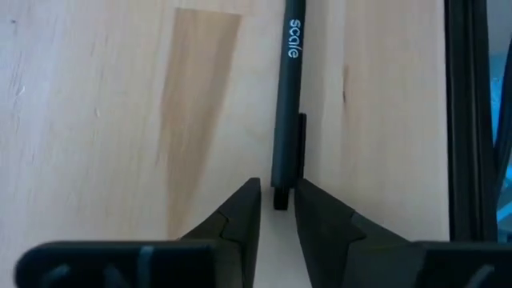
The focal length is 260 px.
**If this image had been mistakenly mirrored left-to-right, on which side of the black pen at (x=286, y=104) would the black frame rail at (x=463, y=120) appear, left or right?**
left

**Always grabbing the leftmost remaining item in view, which of the black pen at (x=286, y=104) or the black frame rail at (x=463, y=120) gets picked second?**
the black frame rail

